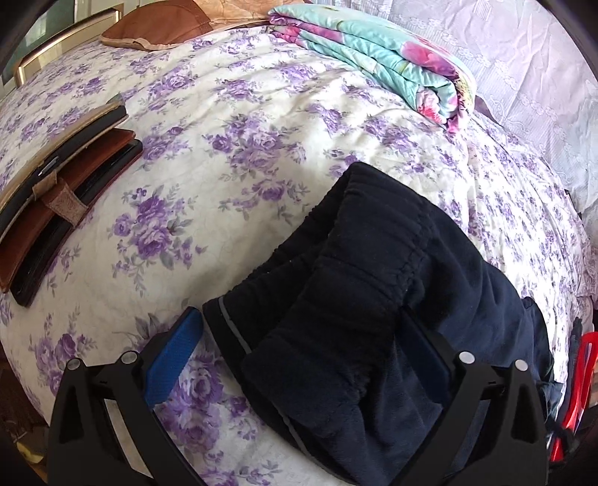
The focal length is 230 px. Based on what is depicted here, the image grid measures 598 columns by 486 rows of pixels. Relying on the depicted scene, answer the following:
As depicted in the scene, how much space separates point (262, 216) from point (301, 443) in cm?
12.1

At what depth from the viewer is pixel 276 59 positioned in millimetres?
237

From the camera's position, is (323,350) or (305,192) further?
(305,192)

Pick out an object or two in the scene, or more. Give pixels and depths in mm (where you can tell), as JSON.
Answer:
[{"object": "brown cushion", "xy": [157, 29]}, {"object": "floral bedspread", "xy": [232, 157], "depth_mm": 146}]

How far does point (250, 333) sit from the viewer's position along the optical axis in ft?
0.291

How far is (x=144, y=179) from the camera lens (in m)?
0.123

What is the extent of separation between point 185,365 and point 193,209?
3.26 inches

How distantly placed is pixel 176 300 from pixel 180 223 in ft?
0.141

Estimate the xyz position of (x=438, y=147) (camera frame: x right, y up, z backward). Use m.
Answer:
(0.181, 0.126, -0.234)

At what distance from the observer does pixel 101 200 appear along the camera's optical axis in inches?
4.26

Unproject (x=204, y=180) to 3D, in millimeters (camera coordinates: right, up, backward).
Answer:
(-58, 41, -132)

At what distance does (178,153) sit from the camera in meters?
0.138

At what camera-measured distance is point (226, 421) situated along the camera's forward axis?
0.254ft

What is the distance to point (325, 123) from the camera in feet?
0.621

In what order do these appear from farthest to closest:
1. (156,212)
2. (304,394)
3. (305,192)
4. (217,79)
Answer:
(217,79) → (305,192) → (156,212) → (304,394)

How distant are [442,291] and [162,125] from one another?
0.220m

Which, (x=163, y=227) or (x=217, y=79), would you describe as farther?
(x=217, y=79)

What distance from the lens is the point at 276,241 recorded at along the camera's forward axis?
4.92 inches
